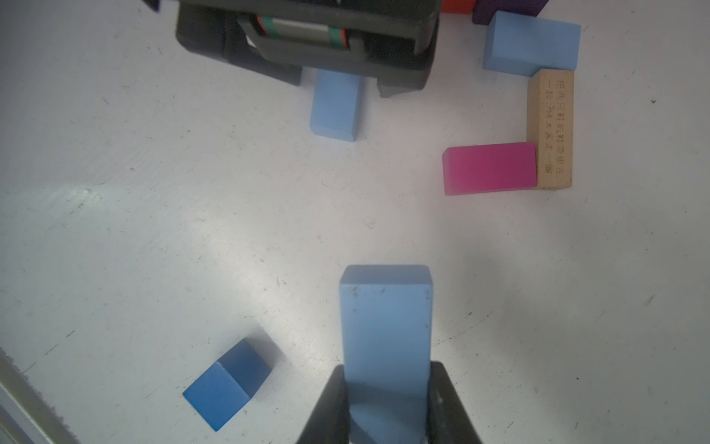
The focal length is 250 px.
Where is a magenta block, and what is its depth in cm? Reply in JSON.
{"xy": [484, 168], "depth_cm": 15.9}
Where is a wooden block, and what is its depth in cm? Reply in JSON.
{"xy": [551, 85], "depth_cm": 16.3}
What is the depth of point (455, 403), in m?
0.071
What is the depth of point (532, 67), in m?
0.166
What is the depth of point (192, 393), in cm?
14.5
